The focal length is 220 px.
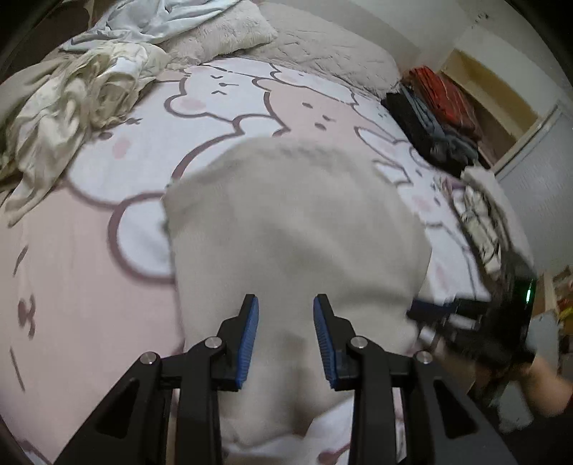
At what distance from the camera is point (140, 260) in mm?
155

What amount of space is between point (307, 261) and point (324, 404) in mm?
117

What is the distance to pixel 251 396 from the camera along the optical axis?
126 millimetres

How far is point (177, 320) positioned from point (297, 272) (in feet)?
0.326

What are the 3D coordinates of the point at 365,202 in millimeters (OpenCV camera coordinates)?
(89, -45, 220)

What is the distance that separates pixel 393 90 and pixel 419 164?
1.429 ft

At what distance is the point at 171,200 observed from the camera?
0.532 feet

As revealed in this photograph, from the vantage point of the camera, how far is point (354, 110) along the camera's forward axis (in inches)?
18.81

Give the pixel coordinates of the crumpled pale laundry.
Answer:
(72, 96)

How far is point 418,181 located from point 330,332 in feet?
1.496

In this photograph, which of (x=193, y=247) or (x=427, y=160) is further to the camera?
(x=427, y=160)

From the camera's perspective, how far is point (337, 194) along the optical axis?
0.669ft

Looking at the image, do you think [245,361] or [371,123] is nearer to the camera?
[245,361]

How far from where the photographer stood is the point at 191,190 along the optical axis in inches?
6.35

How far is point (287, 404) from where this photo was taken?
12.9 cm

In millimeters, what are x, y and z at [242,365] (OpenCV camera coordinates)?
(-14, 44, 71)

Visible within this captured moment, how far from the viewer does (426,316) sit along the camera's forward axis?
0.193 meters

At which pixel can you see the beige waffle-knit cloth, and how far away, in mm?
(286, 222), 165 mm

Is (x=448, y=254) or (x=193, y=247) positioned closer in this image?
(x=193, y=247)

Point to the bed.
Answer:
(89, 315)
